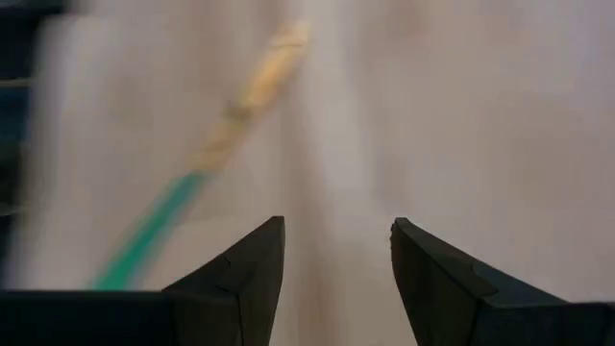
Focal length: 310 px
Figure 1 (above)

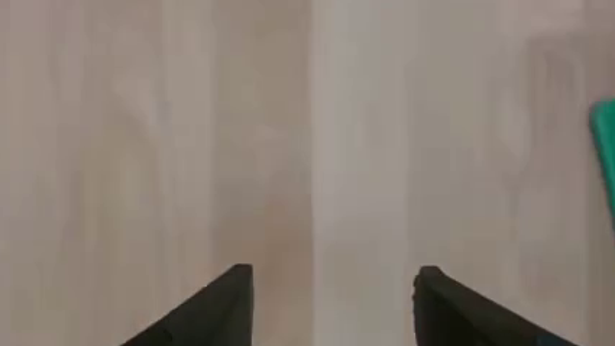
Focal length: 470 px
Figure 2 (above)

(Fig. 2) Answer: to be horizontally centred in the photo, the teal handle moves left.
